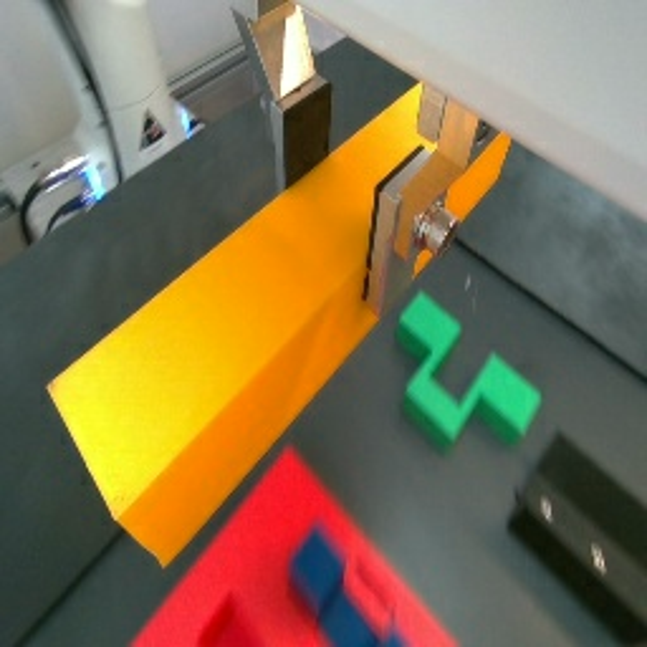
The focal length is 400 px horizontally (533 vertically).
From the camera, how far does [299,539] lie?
33.2 centimetres

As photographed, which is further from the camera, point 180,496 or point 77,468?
point 77,468

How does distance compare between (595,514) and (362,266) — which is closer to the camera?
(362,266)

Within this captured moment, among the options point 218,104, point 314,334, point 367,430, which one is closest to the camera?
point 314,334

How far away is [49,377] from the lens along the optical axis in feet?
1.13

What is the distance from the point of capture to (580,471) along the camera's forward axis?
390 mm

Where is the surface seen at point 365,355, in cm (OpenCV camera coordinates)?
(6.0, 2.6, 48.6)

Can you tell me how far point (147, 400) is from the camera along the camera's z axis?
4.32 inches

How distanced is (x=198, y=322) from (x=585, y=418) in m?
0.48

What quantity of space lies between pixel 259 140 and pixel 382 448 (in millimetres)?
297

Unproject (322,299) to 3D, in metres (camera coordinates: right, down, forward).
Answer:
(0.002, -0.007, 0.132)

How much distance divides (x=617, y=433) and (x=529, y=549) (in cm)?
16.2

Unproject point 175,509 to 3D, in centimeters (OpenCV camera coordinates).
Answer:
(-4.1, 4.0, 11.4)

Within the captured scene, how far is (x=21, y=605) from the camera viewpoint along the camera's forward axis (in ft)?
1.11

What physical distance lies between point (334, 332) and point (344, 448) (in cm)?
30.0

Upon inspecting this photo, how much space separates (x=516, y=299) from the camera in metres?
0.53

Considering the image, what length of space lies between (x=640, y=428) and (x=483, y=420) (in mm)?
176

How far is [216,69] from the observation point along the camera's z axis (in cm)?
91.3

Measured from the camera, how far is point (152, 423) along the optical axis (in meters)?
0.11

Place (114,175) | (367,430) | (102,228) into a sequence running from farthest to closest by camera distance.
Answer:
(114,175)
(367,430)
(102,228)

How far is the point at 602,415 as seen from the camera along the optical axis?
449mm

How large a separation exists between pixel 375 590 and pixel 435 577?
0.270 ft

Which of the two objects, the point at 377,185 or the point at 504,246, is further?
the point at 504,246
